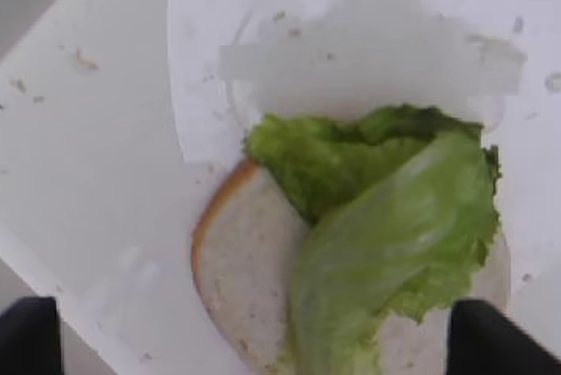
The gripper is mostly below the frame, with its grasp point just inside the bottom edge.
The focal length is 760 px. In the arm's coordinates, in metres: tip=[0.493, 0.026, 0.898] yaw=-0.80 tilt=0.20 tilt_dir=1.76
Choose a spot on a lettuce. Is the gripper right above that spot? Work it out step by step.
Lettuce: at (394, 236)
Spot straight below the gripper: (313, 174)
Error right in the picture: about 0.023 m
Error up in the picture: about -0.008 m
Picture right, in the arm's axes = (cos(yaw), sin(yaw)) = (cos(-0.80), sin(-0.80)) = (0.697, -0.717)
Picture up, in the arm's axes = (-sin(yaw), cos(yaw)) = (0.717, 0.697)
Move = error right * picture right + error up * picture up = 0.023 * (0.697, -0.717) + (-0.008) * (0.717, 0.697) = (0.010, -0.022) m
New position = tip + move = (0.493, 0.026) + (0.010, -0.022) = (0.503, 0.004) m
Distance to move = sqrt(0.010^2 + (-0.022)^2) = 0.024 m
Lined up (within 0.02 m)? 0.024 >= 0.02, so no
